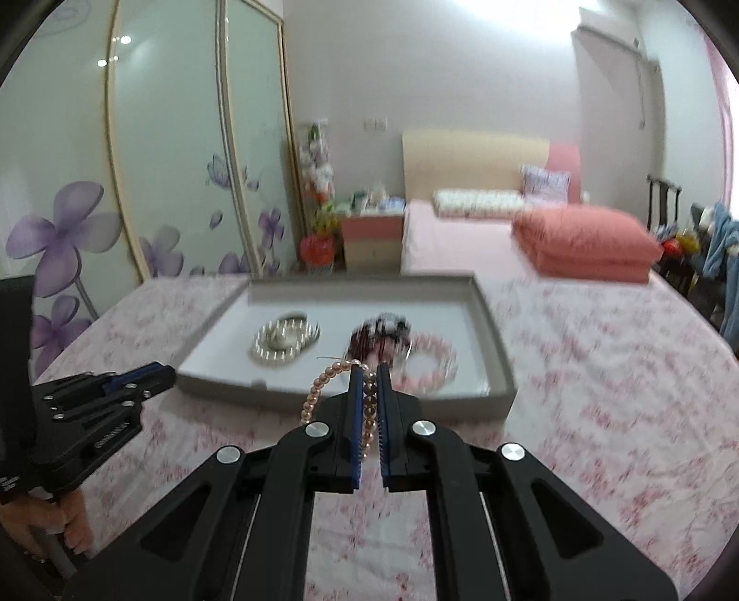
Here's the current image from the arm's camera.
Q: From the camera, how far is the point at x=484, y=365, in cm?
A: 26.1 cm
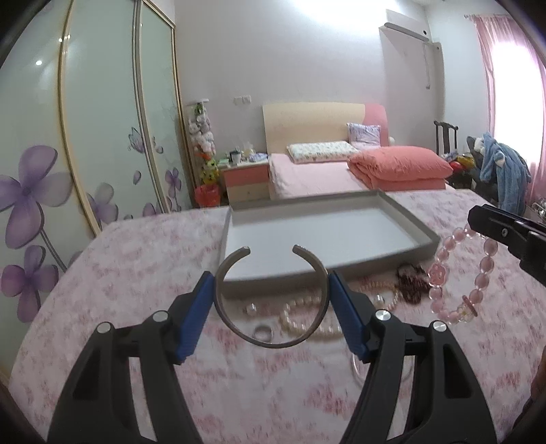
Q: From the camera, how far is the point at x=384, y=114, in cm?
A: 202.7 cm
